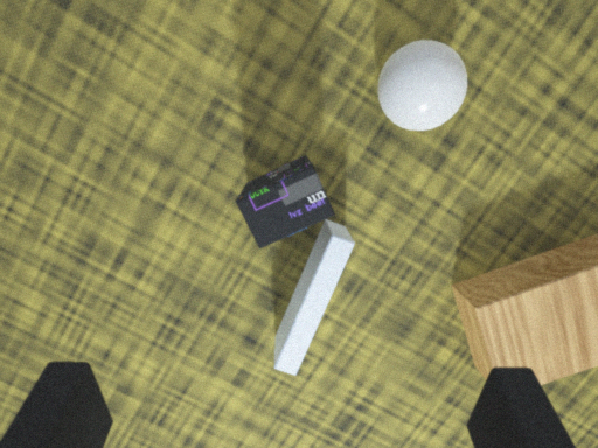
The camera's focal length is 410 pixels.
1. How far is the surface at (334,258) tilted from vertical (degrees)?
roughly 90 deg
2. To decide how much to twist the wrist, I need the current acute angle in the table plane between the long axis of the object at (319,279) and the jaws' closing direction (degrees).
roughly 69 deg
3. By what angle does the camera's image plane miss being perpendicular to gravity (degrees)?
roughly 14 deg
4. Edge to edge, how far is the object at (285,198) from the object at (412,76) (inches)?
roughly 1.8 inches
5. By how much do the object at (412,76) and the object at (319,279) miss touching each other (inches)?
roughly 2.5 inches
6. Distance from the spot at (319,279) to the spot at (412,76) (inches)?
roughly 4.2 inches
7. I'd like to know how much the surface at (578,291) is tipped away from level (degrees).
roughly 0 deg
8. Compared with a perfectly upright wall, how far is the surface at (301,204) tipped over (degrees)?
roughly 90 deg
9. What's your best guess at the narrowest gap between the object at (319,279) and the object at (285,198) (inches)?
roughly 0.6 inches
